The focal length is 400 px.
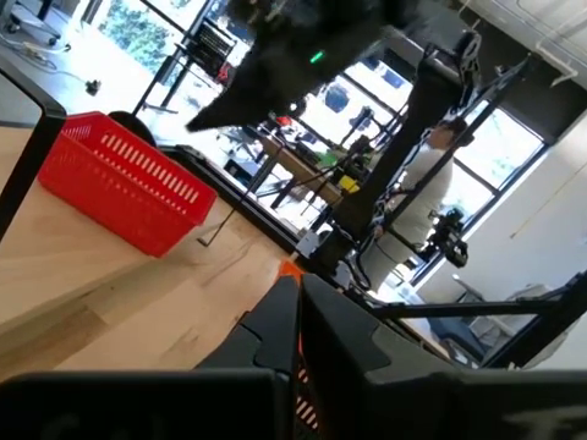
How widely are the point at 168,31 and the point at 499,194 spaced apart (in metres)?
3.33

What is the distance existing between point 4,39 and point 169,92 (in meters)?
1.29

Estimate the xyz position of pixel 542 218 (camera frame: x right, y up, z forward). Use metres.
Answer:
(2.157, 0.015, 3.622)

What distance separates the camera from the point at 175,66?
3.45m

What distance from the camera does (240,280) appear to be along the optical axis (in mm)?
544

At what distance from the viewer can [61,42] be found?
3.30 metres

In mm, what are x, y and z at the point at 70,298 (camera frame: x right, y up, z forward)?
(-155, -55, 261)

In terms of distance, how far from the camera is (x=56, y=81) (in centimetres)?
276.4

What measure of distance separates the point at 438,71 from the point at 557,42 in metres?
3.57

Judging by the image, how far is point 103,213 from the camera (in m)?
0.34

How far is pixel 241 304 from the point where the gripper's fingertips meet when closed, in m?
0.40

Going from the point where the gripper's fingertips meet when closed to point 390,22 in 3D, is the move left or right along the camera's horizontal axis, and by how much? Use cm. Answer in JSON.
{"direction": "right", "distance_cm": 8.7}

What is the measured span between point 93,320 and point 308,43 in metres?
0.28

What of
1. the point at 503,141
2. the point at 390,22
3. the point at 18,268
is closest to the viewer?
the point at 18,268

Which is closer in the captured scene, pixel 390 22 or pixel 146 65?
pixel 390 22

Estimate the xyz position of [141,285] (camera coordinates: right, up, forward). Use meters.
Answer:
(-0.155, -0.067, 0.391)

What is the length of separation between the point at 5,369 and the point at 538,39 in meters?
4.16

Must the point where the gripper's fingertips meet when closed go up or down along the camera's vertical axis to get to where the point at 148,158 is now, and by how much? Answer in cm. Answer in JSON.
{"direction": "up", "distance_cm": 8.9}

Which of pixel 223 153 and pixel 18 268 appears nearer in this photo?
pixel 18 268

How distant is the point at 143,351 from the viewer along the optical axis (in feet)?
1.06

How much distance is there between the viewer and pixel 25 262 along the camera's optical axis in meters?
0.25

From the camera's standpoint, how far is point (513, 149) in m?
3.68

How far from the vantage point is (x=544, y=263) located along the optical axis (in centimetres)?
363.7

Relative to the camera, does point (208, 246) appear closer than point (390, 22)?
No

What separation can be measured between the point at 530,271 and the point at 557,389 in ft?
13.78

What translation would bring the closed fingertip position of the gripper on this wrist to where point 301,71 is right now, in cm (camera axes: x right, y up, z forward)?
(0.5, 13.4, 19.6)

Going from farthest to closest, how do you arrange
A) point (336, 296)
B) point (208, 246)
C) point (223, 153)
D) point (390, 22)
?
point (223, 153) > point (208, 246) > point (390, 22) > point (336, 296)
